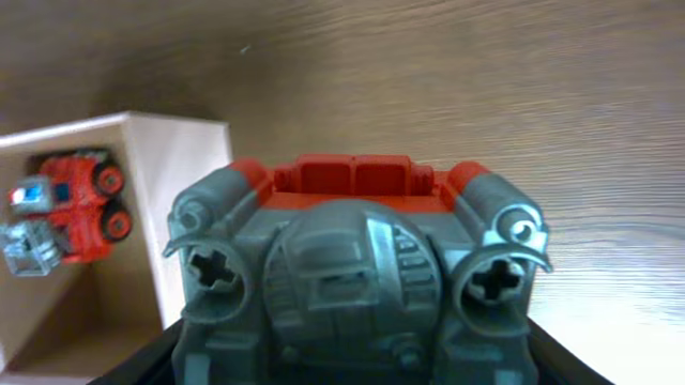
Question: Tell me the distance from the viewpoint to the spot at pixel (411, 319). (in cm) Leave out the unit.
Answer: 6.9

Question: What distance separates the spot at pixel (91, 29) from the camera? (in cm) Leave out the unit.
Answer: 33.0

Question: Tell me the distance from the viewpoint to the spot at pixel (164, 343). (in cm) Leave out the unit.
Answer: 6.6

